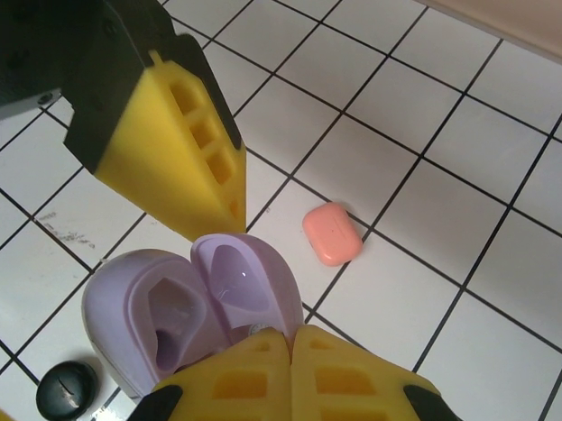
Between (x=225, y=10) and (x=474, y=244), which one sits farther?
(x=225, y=10)

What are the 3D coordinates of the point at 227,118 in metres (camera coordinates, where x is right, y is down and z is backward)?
(-0.018, -0.031, -0.120)

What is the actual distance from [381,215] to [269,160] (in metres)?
0.132

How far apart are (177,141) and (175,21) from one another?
0.453m

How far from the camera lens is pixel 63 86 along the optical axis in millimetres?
108

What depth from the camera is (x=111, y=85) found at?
10.2cm

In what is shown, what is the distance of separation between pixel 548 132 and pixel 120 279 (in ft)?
1.485

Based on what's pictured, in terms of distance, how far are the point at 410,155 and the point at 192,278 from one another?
0.341 meters

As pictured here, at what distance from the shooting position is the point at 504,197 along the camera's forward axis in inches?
14.04

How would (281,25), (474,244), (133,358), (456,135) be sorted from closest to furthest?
(133,358)
(474,244)
(456,135)
(281,25)

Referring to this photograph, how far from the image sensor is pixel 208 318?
9.2 centimetres

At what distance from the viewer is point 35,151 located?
0.413 meters

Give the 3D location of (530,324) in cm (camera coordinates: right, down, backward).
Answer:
(22.3, 10.1, -31.2)

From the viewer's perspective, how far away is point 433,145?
0.383 meters

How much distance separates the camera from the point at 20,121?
431 millimetres

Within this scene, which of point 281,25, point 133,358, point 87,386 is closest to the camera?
point 133,358

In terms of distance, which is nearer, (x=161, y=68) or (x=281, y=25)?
(x=161, y=68)

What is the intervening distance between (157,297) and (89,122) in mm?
64

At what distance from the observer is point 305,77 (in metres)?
0.428

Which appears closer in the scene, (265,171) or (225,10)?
(265,171)

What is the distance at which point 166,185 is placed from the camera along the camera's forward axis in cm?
11.5

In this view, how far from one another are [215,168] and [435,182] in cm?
31.0

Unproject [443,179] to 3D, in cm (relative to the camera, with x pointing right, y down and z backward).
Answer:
(16.9, -3.2, -36.8)
